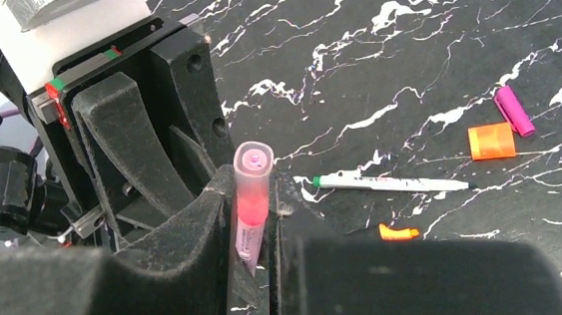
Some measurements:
> Sorting detections by x descending, would the pink pen cap at (506, 100) come before or after an object sitting exactly at the image centre?
before
> Is 'go right' good advice for getting the gripper to the orange cap at (491, 145), judging by the camera view?
yes
> Between saying the pink pen cap at (506, 100) is on the photo's right and saying it is on the photo's left, which is the mistake, the first or the second?
the second
